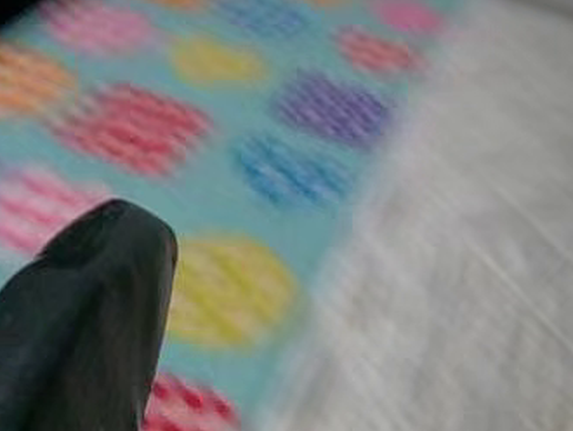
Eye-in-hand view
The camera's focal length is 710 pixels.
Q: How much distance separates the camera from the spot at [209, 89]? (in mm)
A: 852 mm.
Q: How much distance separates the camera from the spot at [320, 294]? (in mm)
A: 624 mm.
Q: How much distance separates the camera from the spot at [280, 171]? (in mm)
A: 752 mm.
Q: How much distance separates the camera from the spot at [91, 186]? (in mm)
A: 691 mm.
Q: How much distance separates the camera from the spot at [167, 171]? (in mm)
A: 724 mm.
